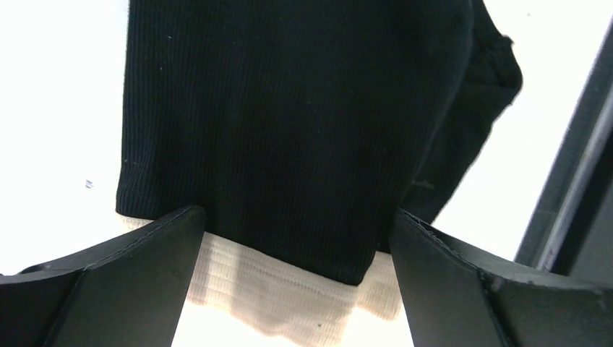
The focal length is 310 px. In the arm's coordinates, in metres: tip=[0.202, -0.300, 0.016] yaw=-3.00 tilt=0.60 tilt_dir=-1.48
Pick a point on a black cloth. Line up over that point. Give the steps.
Black cloth: at (290, 94)
Spot straight below the gripper: (294, 212)
Offset right in the picture ≈ -0.001 m
Offset up in the picture ≈ 0.055 m
Picture right, in the arm's axes = (cos(yaw), sin(yaw)) = (cos(-3.00), sin(-3.00)) = (-0.990, -0.141)
Picture up, in the arm's axes = (-sin(yaw), cos(yaw)) = (0.141, -0.990)
Move = offset right * picture right + offset up * picture up = -0.001 * (-0.990, -0.141) + 0.055 * (0.141, -0.990) = (0.009, -0.054) m
Target = tip + move = (0.202, -0.300) + (0.009, -0.054) = (0.211, -0.354) m
Distance to move = sqrt(0.009^2 + (-0.054)^2) = 0.055 m
Lined up before the move (within 0.02 m)? 0.055 >= 0.02, so no
